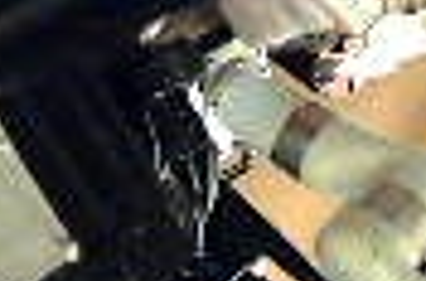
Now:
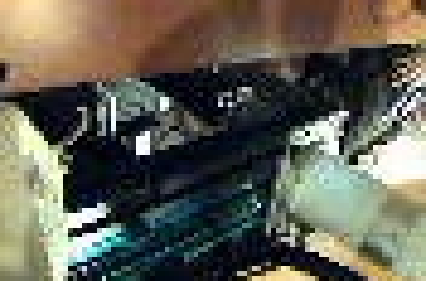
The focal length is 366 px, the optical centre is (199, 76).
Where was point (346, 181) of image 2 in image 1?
[258, 98]
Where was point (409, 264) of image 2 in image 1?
[313, 177]
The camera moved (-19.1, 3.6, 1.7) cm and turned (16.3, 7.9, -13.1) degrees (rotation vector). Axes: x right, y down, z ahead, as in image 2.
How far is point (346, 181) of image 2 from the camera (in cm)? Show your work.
Same point in image 1: (258, 98)
Lens distortion: too large to triangulate
Depth: about 41.3 cm
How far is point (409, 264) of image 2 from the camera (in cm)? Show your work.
Same point in image 1: (313, 177)
Lens distortion: too large to triangulate
Depth: about 33.2 cm
